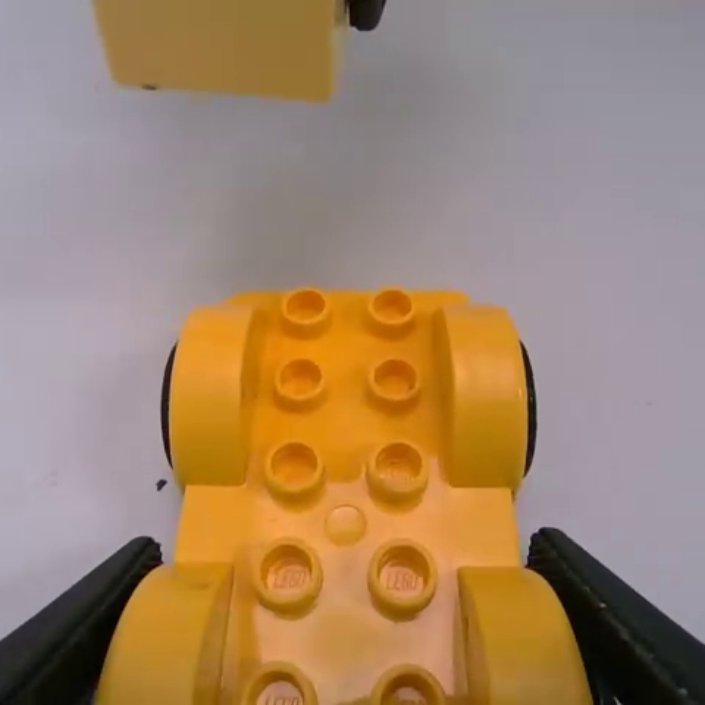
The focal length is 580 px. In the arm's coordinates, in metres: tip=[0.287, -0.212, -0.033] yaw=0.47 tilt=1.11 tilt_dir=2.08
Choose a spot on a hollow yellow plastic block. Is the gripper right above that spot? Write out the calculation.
Hollow yellow plastic block: at (275, 47)
Where the gripper would land: (344, 566)
Offset right in the image ≈ -0.005 m
Offset up in the image ≈ 0.054 m
Image right, in the arm's axes = (cos(yaw), sin(yaw)) = (cos(0.47), sin(0.47)) = (0.892, 0.453)
Image up, in the arm's axes = (-sin(yaw), cos(yaw)) = (-0.453, 0.892)
Move = offset right · image right + offset up · image up = -0.005 · (0.892, 0.453) + 0.054 · (-0.453, 0.892) = (-0.029, 0.046) m
Goal = tip + move = (0.287, -0.212) + (-0.029, 0.046) = (0.258, -0.166) m
Distance to move = √((-0.029)² + 0.046²) = 0.054 m
Lined up (within 0.02 m)? 0.054 ≥ 0.02, so no
